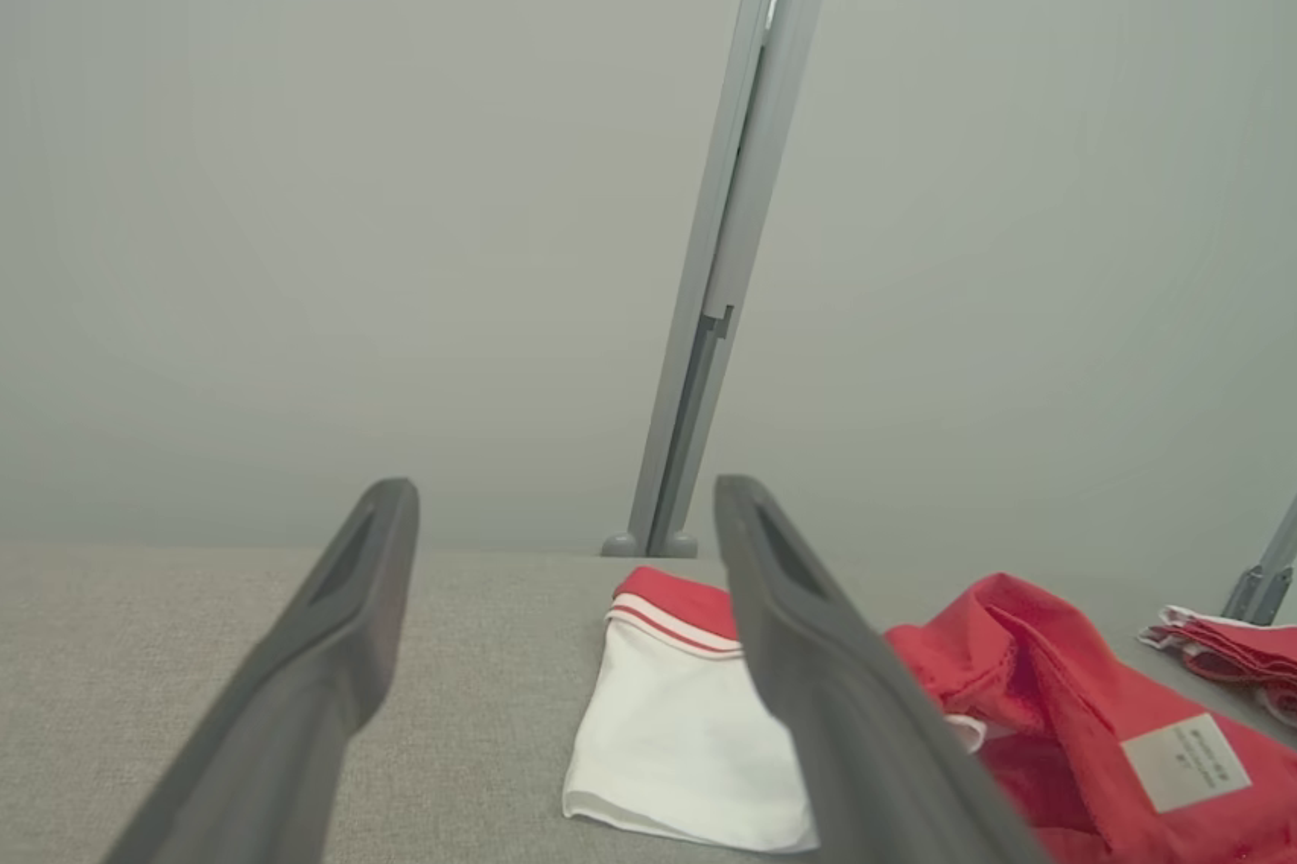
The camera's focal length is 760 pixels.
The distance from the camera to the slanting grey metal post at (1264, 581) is 102.1 cm.
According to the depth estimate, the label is 25.1 cm from the camera.
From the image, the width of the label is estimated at 3.1 cm.
